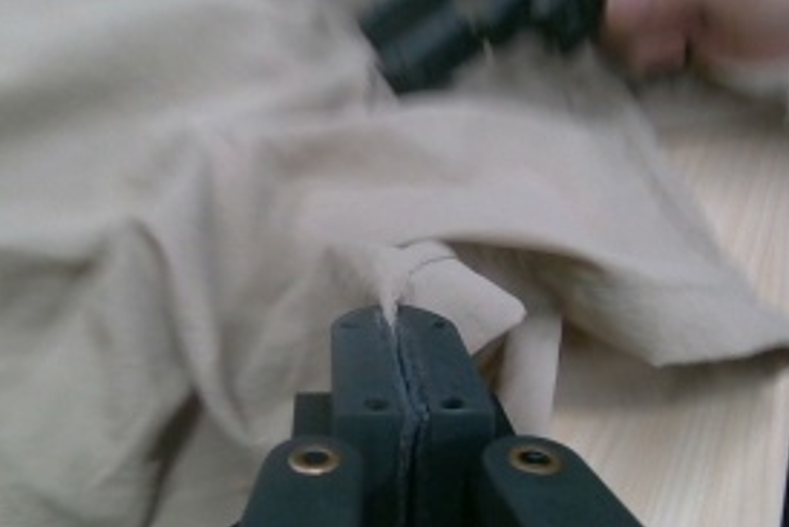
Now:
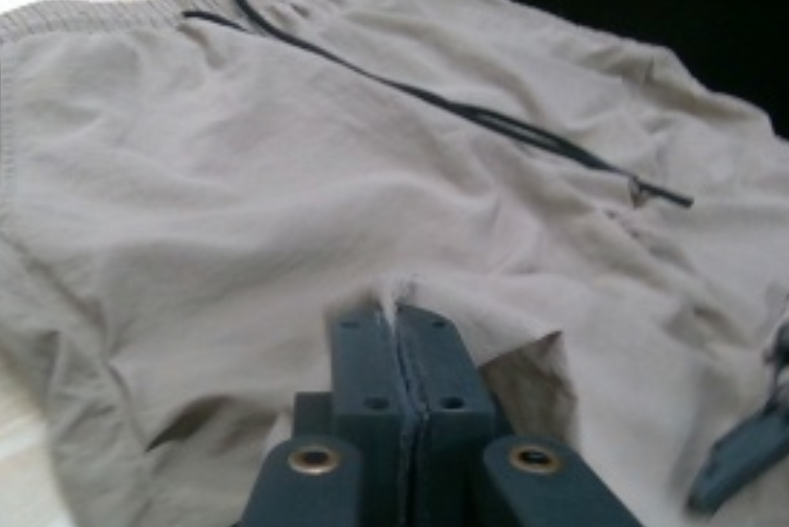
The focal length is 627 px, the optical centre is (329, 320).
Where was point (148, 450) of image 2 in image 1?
out of view
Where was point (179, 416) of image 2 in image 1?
out of view
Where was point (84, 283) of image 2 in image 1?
out of view
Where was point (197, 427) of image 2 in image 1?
out of view
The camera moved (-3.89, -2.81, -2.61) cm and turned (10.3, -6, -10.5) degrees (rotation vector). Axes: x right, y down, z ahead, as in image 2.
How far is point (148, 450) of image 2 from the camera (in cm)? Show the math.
In image 1: out of view, so can't triangulate
Depth ≈ 18.9 cm
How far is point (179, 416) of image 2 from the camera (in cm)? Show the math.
In image 1: out of view, so can't triangulate
Depth ≈ 19.4 cm
